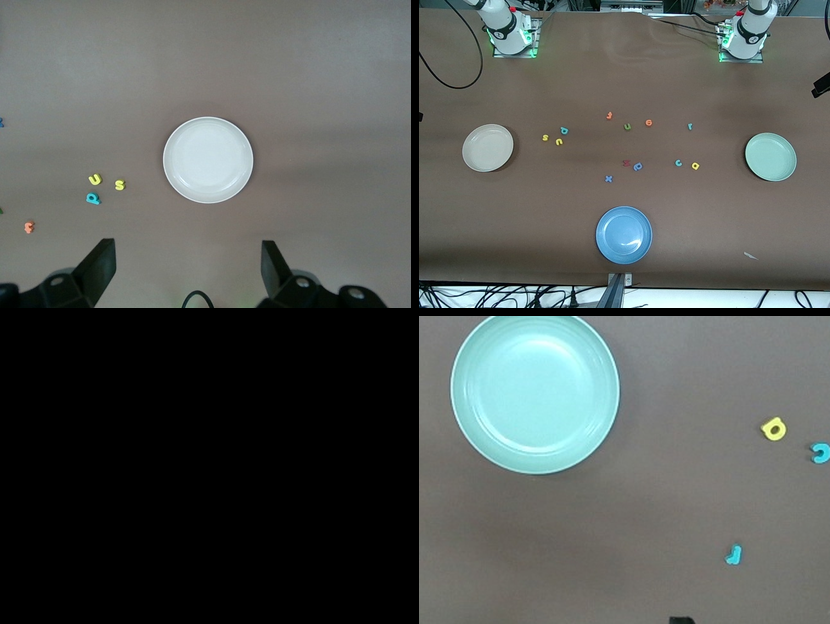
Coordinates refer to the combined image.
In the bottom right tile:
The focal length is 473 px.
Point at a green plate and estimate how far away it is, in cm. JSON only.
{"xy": [534, 389], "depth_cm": 57.0}
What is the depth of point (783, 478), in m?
0.587
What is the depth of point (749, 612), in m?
0.624
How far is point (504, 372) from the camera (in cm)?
56.6
